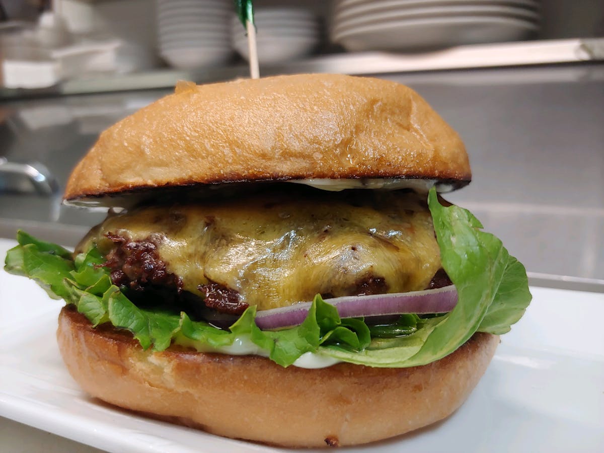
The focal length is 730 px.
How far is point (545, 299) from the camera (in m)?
0.29
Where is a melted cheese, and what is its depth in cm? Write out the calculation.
Location: (291, 243)
Edge pixels: (97, 241), (436, 245)
Size in pixels = sqrt((436 - 97)^2 + (245 - 241)^2) = 339 px
Physical size ≈ 9.3 cm
Distance = focal length * physical size / size in pixels = 730 * 9.3 / 339 = 20.0 cm
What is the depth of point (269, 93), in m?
0.20
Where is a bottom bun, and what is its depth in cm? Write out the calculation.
Location: (268, 388)
Edge pixels: (69, 370), (458, 403)
Size in pixels = sqrt((458 - 69)^2 + (403 - 370)^2) = 390 px
Physical size ≈ 10.4 cm
Distance = focal length * physical size / size in pixels = 730 * 10.4 / 390 = 19.5 cm
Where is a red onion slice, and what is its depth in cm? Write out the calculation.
Location: (366, 306)
Edge pixels: (255, 319), (456, 297)
Size in pixels = sqrt((456 - 255)^2 + (319 - 297)^2) = 202 px
Physical size ≈ 5.3 cm
Distance = focal length * physical size / size in pixels = 730 * 5.3 / 202 = 19.2 cm
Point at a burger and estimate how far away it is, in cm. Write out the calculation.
Location: (281, 262)
Edge pixels: (9, 251), (523, 277)
Size in pixels = sqrt((523 - 9)^2 + (277 - 251)^2) = 515 px
Physical size ≈ 14.0 cm
Distance = focal length * physical size / size in pixels = 730 * 14.0 / 515 = 19.8 cm
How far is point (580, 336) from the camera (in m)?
0.26
